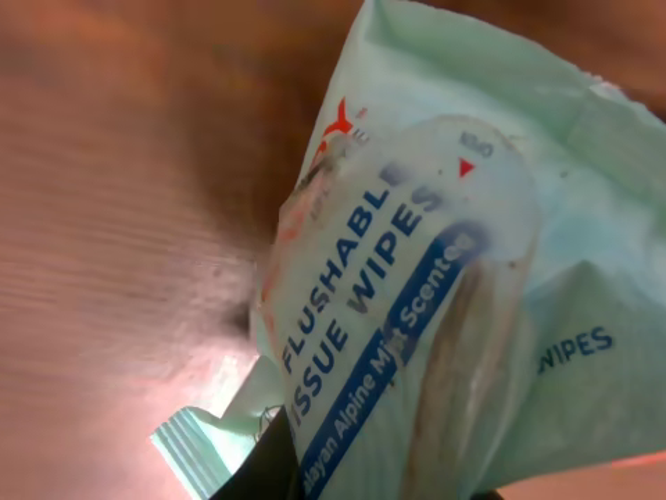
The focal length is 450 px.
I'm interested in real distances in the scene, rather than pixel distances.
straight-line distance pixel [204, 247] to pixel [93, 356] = 4.5 cm
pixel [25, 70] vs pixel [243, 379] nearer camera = Pixel [25, 70]
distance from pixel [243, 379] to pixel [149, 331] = 3.0 cm
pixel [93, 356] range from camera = 12.9 cm
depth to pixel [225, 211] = 12.0 cm
